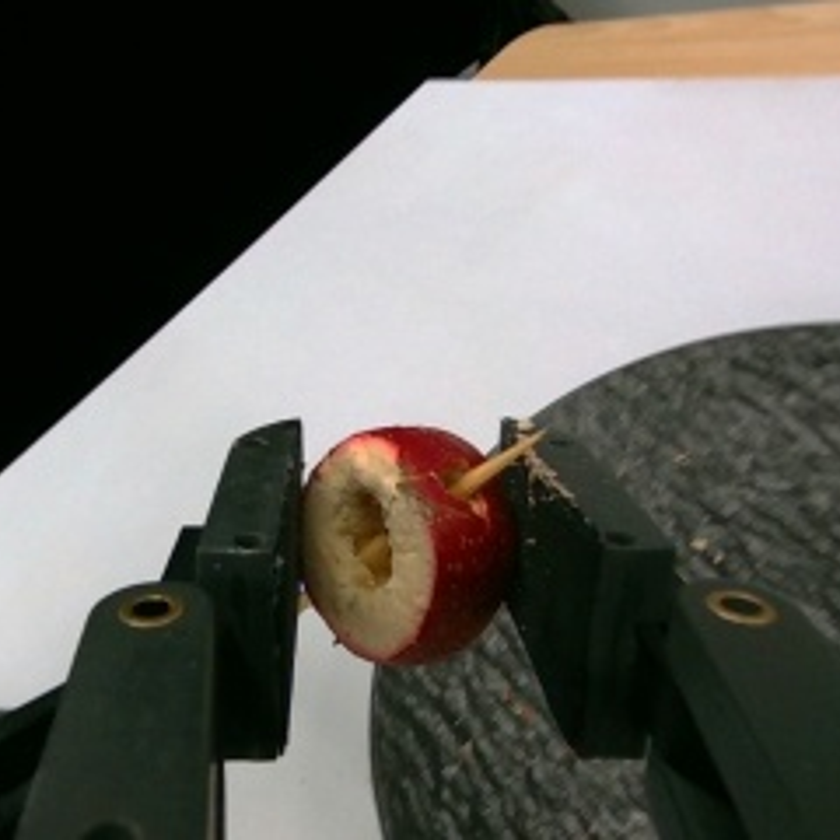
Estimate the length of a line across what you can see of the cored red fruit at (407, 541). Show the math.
Actual span ~ 2.9 cm
Edge pixels: (407, 428), (407, 663)
Span in pixels = 663 - 428 = 235 px
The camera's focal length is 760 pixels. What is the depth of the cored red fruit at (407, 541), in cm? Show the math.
Depth = focal length * actual span / span in pixels = 760 * 2.9 / 235 = 9.4 cm
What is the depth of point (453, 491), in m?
0.091
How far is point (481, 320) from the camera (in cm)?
34.1
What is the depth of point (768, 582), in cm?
19.6
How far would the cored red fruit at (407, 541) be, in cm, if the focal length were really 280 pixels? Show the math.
Depth = focal length * actual span / span in pixels = 280 * 2.9 / 235 = 3.5 cm
